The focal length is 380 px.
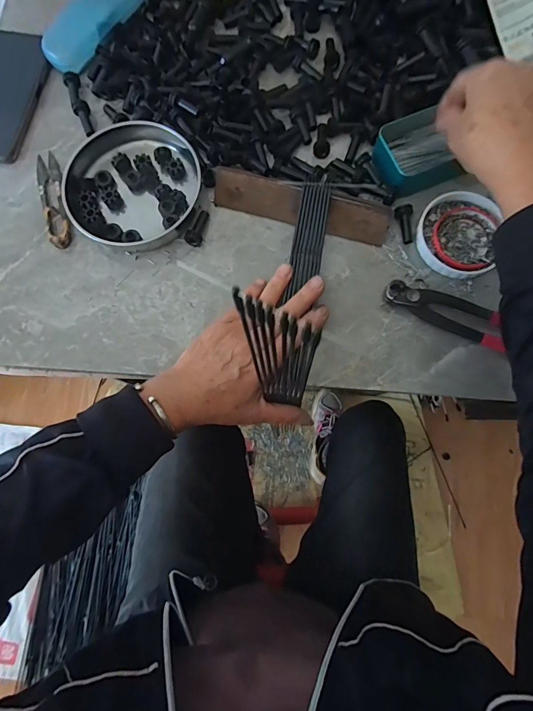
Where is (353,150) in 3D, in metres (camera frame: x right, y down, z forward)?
(0.096, -0.226, 0.424)

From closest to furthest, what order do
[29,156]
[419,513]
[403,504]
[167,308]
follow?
1. [167,308]
2. [29,156]
3. [403,504]
4. [419,513]

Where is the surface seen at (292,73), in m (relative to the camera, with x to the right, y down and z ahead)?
(0.031, -0.336, 0.460)

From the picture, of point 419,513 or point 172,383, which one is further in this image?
point 419,513

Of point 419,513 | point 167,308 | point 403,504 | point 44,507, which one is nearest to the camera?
point 44,507

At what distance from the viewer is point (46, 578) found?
1.077m

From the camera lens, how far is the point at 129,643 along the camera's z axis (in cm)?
24.0

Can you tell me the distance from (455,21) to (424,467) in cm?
101.7

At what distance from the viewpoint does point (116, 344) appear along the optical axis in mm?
389

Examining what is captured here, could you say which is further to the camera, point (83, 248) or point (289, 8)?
point (289, 8)

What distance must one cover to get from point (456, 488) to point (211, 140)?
1.113m

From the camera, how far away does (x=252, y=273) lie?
15.75 inches

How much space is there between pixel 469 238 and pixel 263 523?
73.1 cm

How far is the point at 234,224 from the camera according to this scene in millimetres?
414

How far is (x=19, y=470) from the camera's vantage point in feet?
0.919

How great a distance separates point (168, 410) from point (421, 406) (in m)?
0.983

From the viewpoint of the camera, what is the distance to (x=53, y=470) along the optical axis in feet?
0.918

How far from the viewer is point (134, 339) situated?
0.388 meters

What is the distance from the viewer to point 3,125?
1.607 feet

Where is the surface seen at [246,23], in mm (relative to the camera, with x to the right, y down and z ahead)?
(-24, -401, 465)

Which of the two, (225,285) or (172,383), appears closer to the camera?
(172,383)

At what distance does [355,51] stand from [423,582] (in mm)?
1246

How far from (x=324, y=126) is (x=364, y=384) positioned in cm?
29.1
